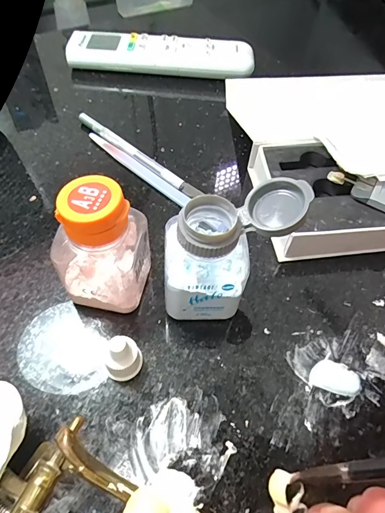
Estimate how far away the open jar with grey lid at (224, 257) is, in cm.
18.3
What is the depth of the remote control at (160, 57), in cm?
34.5
